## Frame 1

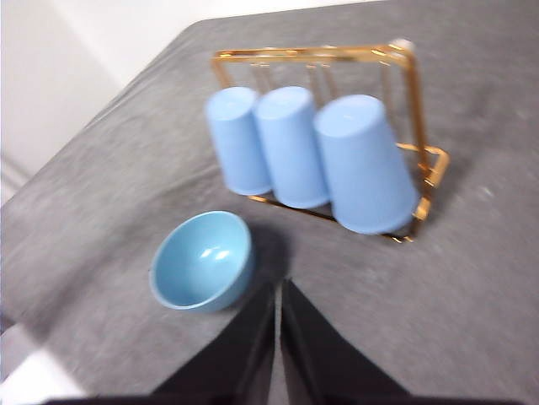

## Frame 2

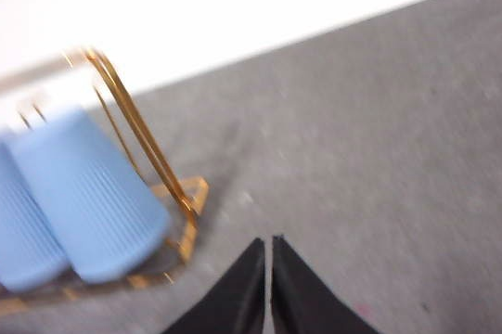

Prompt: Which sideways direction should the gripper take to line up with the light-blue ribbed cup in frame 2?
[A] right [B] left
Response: B

